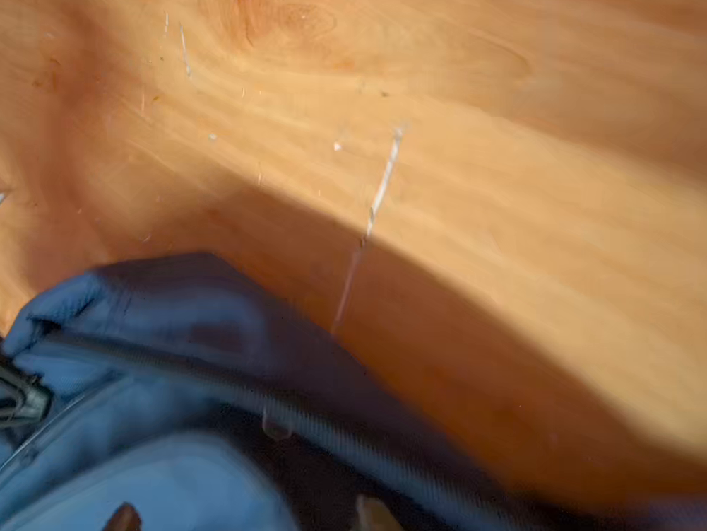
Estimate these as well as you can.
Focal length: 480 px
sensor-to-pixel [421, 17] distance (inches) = 8.6
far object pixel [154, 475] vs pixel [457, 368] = pixel [457, 368]
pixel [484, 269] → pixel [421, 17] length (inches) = 4.2
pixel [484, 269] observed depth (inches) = 8.2
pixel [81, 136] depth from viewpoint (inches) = 11.4
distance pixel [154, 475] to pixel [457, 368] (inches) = 5.1
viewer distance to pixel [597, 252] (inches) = 7.8
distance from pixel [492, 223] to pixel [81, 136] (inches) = 10.2
